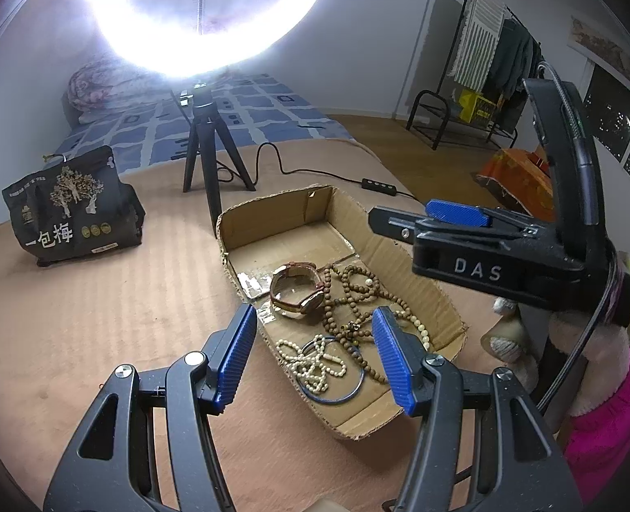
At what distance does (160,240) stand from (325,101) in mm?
1641

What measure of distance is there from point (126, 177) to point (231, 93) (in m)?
0.653

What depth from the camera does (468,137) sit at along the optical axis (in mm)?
1990

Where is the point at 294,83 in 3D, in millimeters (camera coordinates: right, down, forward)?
(-128, -1097, 1338)

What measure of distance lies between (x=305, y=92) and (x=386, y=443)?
69.37 inches

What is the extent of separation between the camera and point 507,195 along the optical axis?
3.910 ft

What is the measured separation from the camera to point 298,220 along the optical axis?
34.3 cm

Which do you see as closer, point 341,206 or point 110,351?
point 110,351

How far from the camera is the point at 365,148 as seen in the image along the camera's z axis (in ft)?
1.887

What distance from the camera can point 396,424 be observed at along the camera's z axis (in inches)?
8.04

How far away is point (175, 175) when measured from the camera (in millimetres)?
401

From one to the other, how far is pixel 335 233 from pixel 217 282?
0.563 feet

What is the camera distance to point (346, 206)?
0.326 meters

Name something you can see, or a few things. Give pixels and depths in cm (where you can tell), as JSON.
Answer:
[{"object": "brown-strapped watch", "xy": [298, 293]}, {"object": "thin blue bangle", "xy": [353, 393]}, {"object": "pink sleeve", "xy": [598, 421]}, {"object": "black snack bag", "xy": [71, 205]}, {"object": "black tripod", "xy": [206, 152], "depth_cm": 27.4}, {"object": "small white bead strand", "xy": [312, 364]}]

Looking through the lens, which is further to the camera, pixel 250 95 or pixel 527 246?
pixel 250 95

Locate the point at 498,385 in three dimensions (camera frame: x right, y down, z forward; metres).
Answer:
(0.059, 0.042, 0.057)

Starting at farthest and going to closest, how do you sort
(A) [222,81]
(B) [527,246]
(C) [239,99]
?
(A) [222,81] → (C) [239,99] → (B) [527,246]

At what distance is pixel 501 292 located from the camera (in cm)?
8.2
